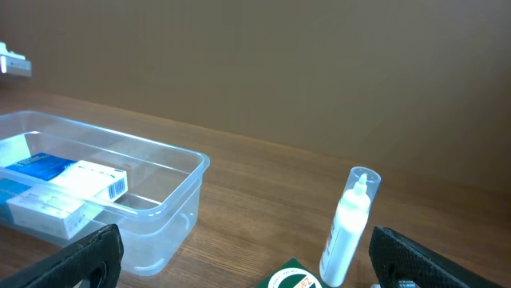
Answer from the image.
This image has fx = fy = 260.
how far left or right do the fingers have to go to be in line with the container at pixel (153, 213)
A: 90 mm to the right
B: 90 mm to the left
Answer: B
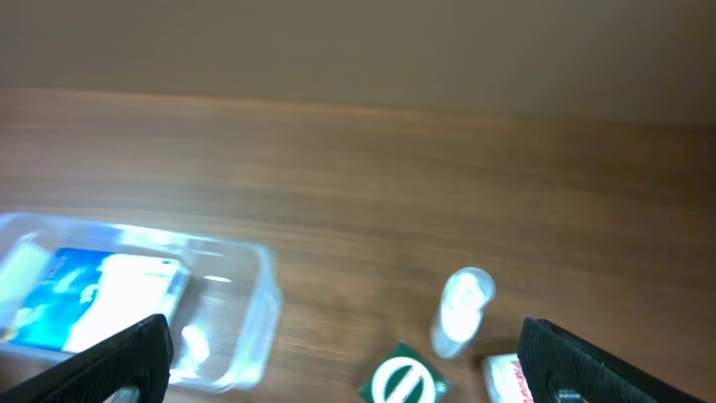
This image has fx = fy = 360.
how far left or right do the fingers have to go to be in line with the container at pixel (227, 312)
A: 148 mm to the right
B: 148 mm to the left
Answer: B
